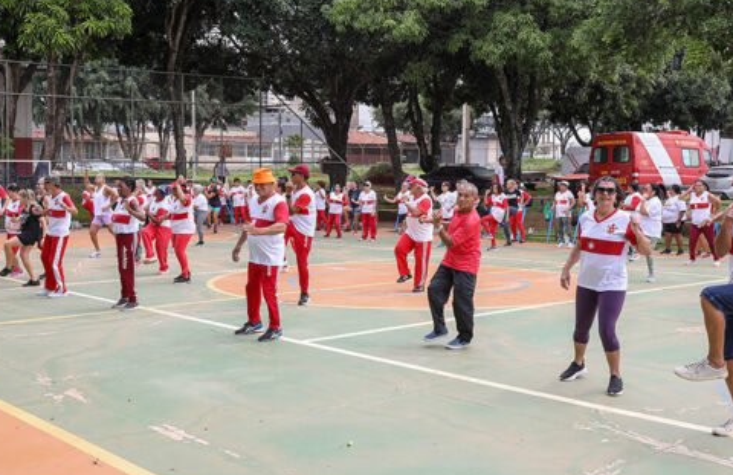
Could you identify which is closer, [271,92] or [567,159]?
[271,92]

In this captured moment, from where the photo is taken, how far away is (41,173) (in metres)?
28.5

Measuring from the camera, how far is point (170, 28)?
1347 inches

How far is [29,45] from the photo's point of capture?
2603cm

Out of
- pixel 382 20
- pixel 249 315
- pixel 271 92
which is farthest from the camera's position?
pixel 271 92

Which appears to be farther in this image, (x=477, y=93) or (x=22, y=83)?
(x=477, y=93)

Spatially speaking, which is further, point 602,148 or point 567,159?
point 567,159

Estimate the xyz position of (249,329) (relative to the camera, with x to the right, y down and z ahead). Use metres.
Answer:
(-1.36, 1.07, 10.39)

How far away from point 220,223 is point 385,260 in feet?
41.3

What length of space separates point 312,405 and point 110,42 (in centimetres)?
2637

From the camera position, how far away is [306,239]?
12.6 metres

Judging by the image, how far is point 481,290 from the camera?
48.2 ft

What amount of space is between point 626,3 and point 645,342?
1579 centimetres

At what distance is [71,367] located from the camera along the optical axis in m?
8.56

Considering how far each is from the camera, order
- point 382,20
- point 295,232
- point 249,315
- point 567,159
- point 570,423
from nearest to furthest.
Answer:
point 570,423, point 249,315, point 295,232, point 382,20, point 567,159

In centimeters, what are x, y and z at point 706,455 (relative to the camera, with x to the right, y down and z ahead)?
(231, 149, 615)

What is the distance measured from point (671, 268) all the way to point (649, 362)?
32.8 feet

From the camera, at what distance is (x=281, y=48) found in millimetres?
32232

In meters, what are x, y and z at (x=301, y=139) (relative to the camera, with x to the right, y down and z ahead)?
(-2.60, -3.89, 35.84)

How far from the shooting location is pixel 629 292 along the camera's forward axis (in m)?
14.6

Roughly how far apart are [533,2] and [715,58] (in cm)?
575

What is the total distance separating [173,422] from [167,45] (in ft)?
99.6

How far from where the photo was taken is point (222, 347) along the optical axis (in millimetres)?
9622
